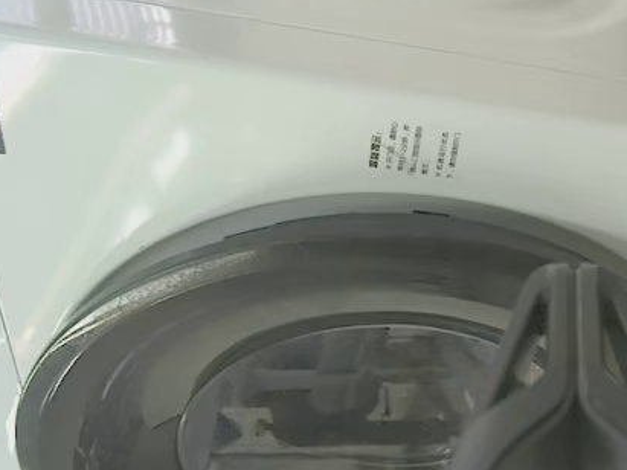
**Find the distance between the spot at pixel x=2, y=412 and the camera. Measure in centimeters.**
approx. 58.2 centimeters

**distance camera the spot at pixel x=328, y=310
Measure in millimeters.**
approx. 463 millimeters

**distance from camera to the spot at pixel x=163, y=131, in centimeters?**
approx. 42.7 centimeters

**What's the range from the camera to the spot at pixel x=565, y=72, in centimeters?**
approx. 41.8 centimeters

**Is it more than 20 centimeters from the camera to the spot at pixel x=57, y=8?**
yes

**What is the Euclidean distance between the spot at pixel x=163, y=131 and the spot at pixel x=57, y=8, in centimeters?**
approx. 7.7 centimeters

